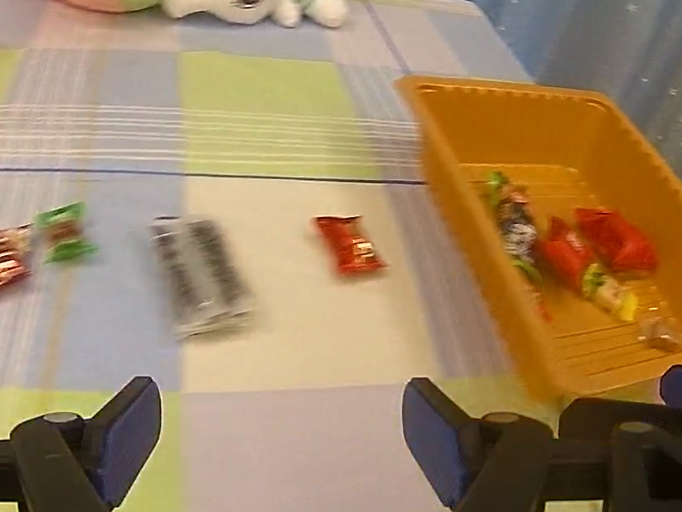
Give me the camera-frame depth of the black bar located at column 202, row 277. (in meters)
I'd estimate 0.344 m.
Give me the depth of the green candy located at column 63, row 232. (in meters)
I'd estimate 0.363 m.
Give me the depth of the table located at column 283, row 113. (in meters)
I'd estimate 0.505 m.
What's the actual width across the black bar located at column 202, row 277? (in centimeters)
It's about 4.1 cm across.
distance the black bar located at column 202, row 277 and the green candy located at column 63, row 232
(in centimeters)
9.5 cm
